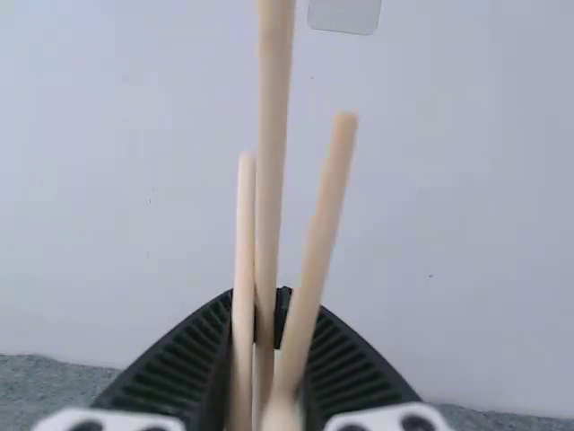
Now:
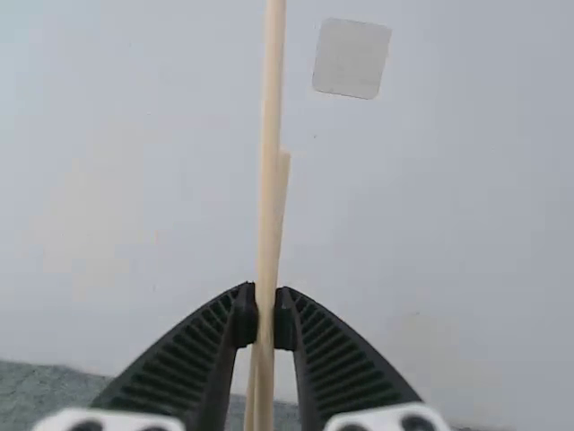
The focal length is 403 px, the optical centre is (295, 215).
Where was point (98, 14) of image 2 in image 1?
out of view
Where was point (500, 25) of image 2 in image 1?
out of view
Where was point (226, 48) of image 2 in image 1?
out of view
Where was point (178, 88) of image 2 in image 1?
out of view
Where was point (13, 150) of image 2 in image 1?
out of view
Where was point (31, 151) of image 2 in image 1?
out of view
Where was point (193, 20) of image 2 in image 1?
out of view
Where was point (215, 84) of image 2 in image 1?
out of view
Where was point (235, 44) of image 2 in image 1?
out of view
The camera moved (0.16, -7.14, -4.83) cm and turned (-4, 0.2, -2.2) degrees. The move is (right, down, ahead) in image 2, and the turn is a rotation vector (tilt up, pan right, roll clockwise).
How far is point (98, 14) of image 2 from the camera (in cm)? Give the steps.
Match in image 1: out of view, so can't triangulate
Depth by eye: about 37.1 cm
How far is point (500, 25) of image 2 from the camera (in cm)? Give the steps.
Match in image 1: out of view, so can't triangulate
Depth by eye: about 34.9 cm
